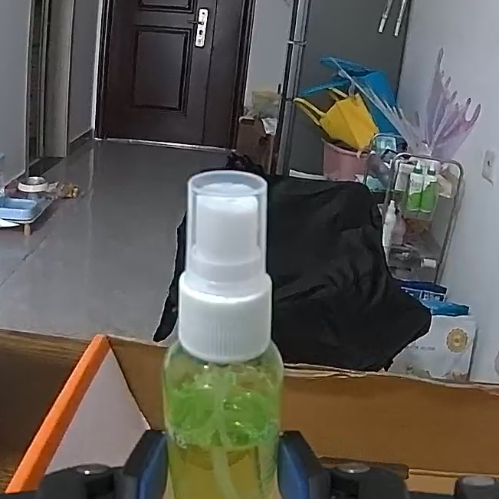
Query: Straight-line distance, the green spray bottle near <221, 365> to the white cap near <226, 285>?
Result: About 1.9 centimeters apart.
